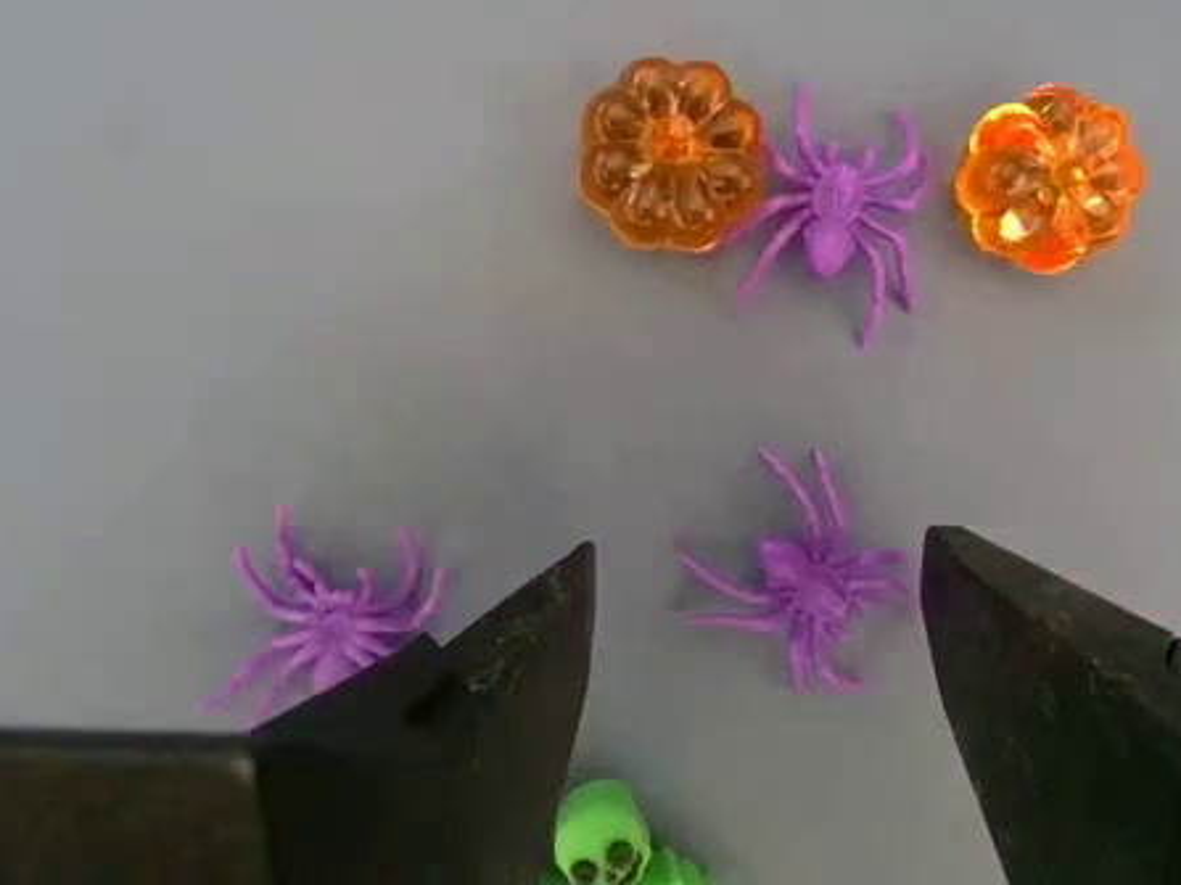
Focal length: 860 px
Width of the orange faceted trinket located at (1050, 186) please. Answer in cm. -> 2.2 cm
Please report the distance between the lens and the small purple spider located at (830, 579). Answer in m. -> 0.115 m
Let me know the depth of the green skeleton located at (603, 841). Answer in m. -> 0.103 m
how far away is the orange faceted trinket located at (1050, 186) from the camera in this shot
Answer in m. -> 0.109 m
